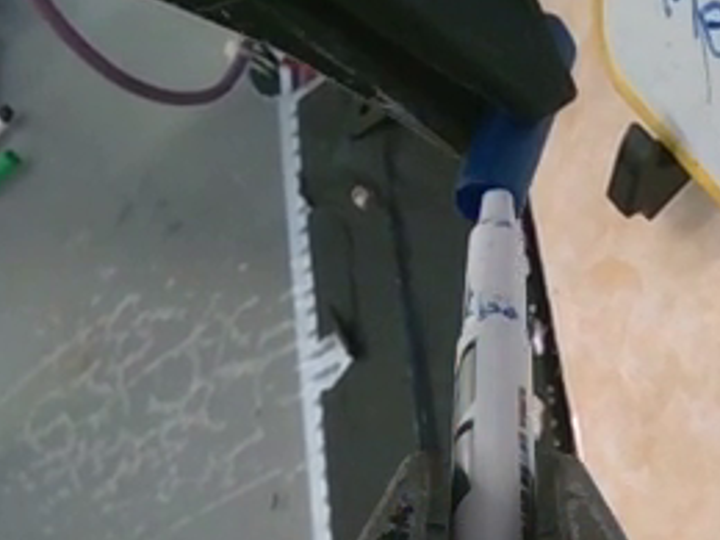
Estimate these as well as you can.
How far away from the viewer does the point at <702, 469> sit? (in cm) 37.3
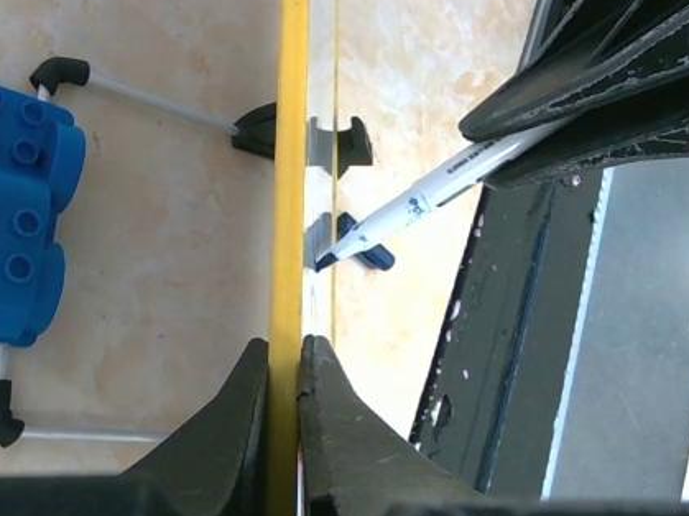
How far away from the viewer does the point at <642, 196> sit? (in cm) 63.3
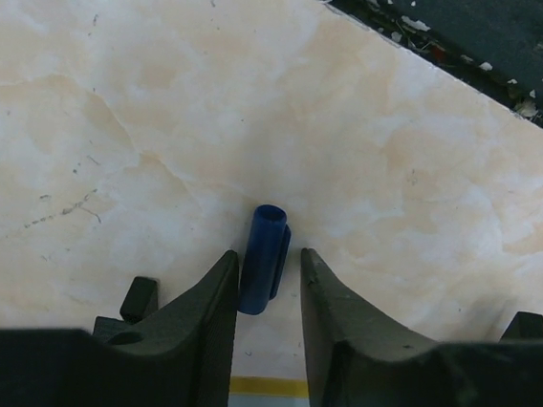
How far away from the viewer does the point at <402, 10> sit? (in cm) 10.6
